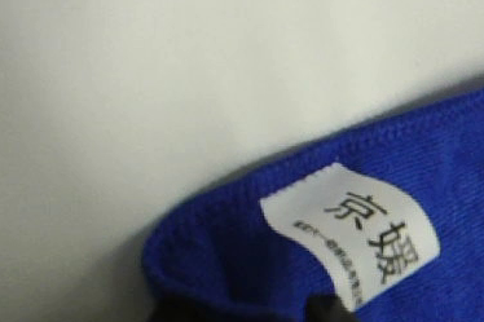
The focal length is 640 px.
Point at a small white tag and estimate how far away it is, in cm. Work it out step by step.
Position in the image: (357, 237)
Edge pixels: (316, 171), (391, 287)
Apparent size = √((391 − 316)² + (287 − 171)²) = 138 px
Real size ≈ 2.9 cm
Distance from the camera = focal length × real size ÷ apparent size = 640 × 2.9 ÷ 138 = 13.4 cm
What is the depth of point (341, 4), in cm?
14.3
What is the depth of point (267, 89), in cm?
13.4
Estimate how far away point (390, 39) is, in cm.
15.1
